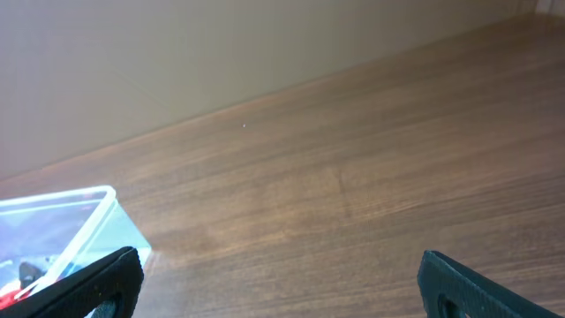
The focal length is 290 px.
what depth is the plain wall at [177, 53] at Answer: About 55.2 centimeters.
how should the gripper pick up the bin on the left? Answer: Pinch its rim and keep it level.
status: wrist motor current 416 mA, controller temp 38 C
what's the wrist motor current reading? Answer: The wrist motor current is 416 mA.
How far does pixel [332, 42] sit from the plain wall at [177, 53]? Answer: About 30.5 centimeters.
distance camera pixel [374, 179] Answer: About 33.8 centimeters.
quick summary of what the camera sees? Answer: A mostly bare brown wood-grain surface against a plain pale wall, with part of a light-coloured bin holding a few items at the left and dark gripper tips at the bottom corners.
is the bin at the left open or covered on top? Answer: Open on top.
